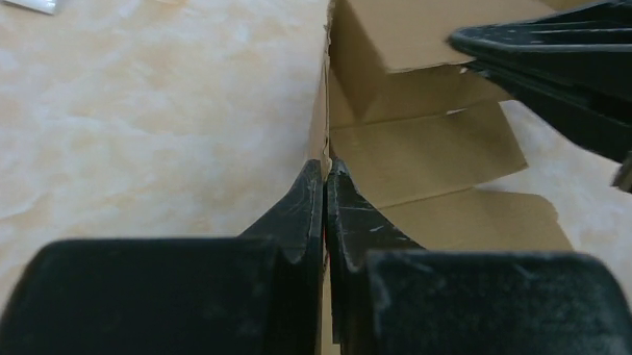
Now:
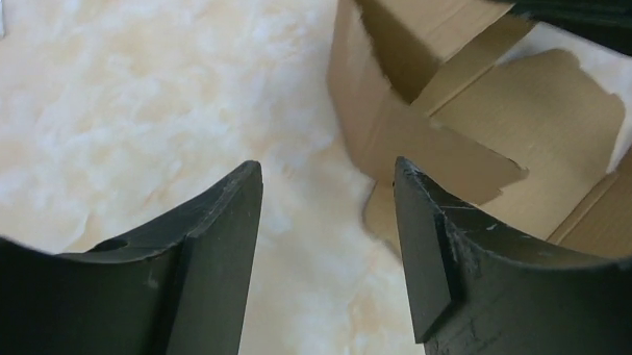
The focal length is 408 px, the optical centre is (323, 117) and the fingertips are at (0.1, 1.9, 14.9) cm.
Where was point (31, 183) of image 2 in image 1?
[5, 144]
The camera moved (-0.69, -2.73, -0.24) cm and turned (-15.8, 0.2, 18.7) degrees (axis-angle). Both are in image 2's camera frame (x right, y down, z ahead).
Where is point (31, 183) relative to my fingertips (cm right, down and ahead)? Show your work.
Same point in image 1: (5, 144)
Lens distortion: small
With the camera's turn undone = (5, 144) rotated by (15.8, -0.2, -18.7) degrees = (15, 133)
Disparity in y = 133 - 183 = -50 px
Pixels from centre = 133 - 117 = 16 px
Depth = (focal length * move down - pixels from centre * move ahead) / disparity = (408 * (-2.73) - 16 * (-0.24)) / (-50) = (-1113.84 - (-3.84)) / (-50) = -1110 / (-50) = 22.2 cm
Right of the camera ~ -16.1 cm
Down from the camera ~ 3.7 cm
Offset = (right, down, depth) - fingertips = (-16.1, 3.7, 22.2) - (0.1, 1.9, 14.9) = (-16.2, 1.8, 7.3) cm
Between the fingers? no
